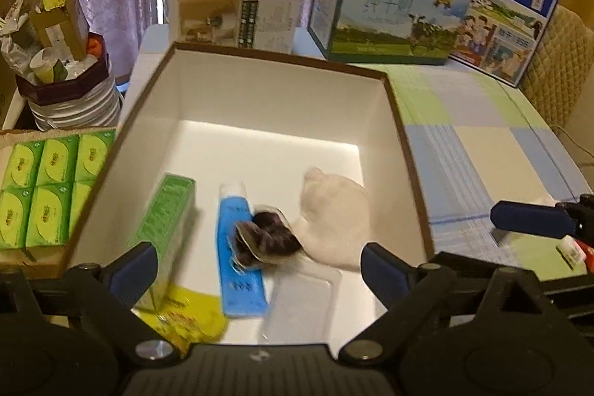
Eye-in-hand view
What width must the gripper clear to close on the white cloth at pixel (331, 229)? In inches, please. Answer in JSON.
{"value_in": 2.7}
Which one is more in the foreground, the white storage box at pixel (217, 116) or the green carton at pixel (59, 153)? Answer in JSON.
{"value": "white storage box"}
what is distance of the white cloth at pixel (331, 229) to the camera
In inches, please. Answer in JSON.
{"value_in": 12.4}
